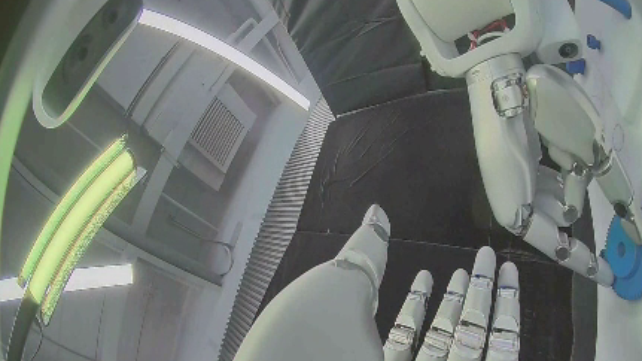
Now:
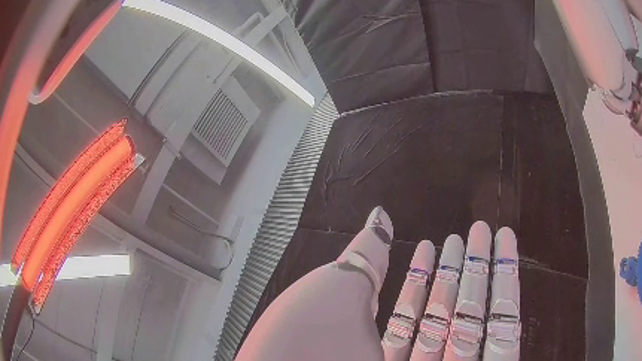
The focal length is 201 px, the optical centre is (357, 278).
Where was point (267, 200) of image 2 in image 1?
[265, 205]
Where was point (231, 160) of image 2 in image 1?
[228, 166]
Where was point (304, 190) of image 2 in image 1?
[302, 193]
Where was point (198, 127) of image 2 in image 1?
[195, 135]
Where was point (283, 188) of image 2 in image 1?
[281, 192]
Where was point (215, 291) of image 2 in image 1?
[216, 297]
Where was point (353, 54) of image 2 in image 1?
[347, 57]
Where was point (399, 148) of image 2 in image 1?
[395, 148]
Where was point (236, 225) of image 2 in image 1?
[235, 231]
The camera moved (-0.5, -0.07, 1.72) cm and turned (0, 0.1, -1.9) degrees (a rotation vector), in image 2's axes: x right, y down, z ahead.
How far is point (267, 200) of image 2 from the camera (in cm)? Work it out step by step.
Match in image 1: (265, 205)
Lens distortion: too large to triangulate
Estimated depth ≈ 149.6 cm
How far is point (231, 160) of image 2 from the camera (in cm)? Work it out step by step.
Match in image 1: (228, 166)
Lens distortion: too large to triangulate
Estimated depth ≈ 166.6 cm
